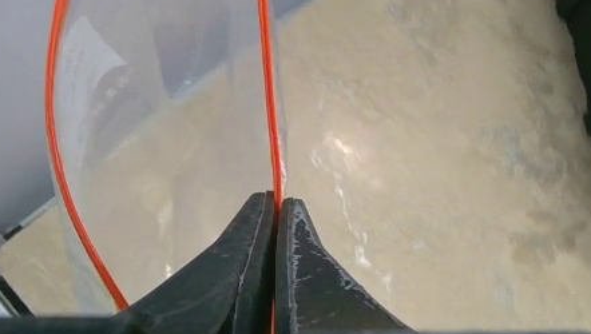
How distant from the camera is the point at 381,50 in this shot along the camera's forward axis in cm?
50.9

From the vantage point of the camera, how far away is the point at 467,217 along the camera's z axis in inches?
18.57

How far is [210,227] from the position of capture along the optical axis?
451 mm

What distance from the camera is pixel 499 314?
452mm

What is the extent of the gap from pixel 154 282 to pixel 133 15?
0.635 feet

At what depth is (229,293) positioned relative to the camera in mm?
86

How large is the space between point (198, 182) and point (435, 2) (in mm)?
276

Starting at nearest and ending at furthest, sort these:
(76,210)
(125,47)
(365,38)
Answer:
1. (125,47)
2. (76,210)
3. (365,38)

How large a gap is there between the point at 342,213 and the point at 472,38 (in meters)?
0.21

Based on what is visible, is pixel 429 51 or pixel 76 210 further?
pixel 429 51

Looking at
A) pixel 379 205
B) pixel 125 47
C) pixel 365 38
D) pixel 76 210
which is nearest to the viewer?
pixel 125 47

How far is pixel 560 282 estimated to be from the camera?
1.521ft

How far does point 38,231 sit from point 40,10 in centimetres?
18.8

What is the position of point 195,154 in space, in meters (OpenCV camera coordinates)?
(-0.079, -0.011, 0.465)

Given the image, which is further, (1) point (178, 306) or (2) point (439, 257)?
(2) point (439, 257)

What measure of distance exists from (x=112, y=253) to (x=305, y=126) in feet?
0.59

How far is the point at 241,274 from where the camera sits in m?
0.10

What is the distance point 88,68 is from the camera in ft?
1.27

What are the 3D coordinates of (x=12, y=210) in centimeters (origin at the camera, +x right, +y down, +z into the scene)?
(-21.6, 3.2, 44.8)

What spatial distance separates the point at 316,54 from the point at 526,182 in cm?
21.0

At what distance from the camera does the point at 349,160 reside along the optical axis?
0.48 meters

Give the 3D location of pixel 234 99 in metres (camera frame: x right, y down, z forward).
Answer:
(-0.050, -0.057, 0.480)

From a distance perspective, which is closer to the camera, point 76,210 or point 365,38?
point 76,210
